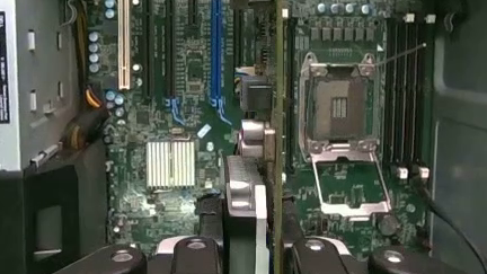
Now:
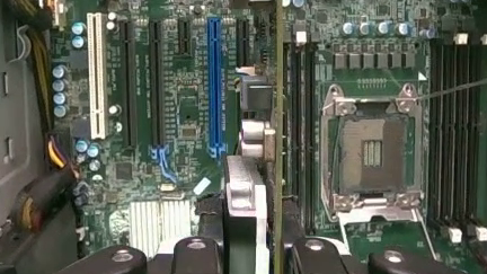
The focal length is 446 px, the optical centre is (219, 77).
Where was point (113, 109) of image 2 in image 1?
[136, 67]
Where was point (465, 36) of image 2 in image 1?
[412, 16]
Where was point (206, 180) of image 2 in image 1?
[208, 126]
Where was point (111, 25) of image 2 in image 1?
[136, 1]
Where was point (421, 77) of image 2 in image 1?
[379, 48]
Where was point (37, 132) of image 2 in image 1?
[76, 83]
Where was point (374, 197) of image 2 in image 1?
[340, 143]
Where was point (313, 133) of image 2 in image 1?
[293, 90]
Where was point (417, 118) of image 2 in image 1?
[375, 81]
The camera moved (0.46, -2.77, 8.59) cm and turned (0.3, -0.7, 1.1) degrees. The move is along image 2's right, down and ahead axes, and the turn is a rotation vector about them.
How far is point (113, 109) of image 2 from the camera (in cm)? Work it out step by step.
Same point in image 1: (136, 67)
Lens distortion: small
Corrected for the turn = (136, 67) rotated by (-0.3, 0.7, -1.1) degrees = (141, 71)
Disparity in y = 71 - 109 = -38 px
Pixels from centre = 71 - 77 = -6 px
Depth = (focal length * move down - pixels from centre * move ahead) / disparity = (446 * (-2.77) - (-6) * 8.59) / (-38) = (-1235.42 - (-51.54)) / (-38) = -1183.88 / (-38) = 31.2 cm
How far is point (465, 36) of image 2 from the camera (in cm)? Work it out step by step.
Same point in image 1: (412, 16)
Lens distortion: small
Corrected for the turn = (412, 16) rotated by (-0.3, 0.7, -1.1) degrees = (417, 14)
Disparity in x = 417 - 465 = -48 px
Pixels from centre = 417 - 219 = 198 px
Depth = (focal length * move right - pixels from centre * move ahead) / disparity = (446 * 0.46 - 198 * 8.59) / (-48) = (205.16 - 1700.82) / (-48) = -1495.66 / (-48) = 31.2 cm
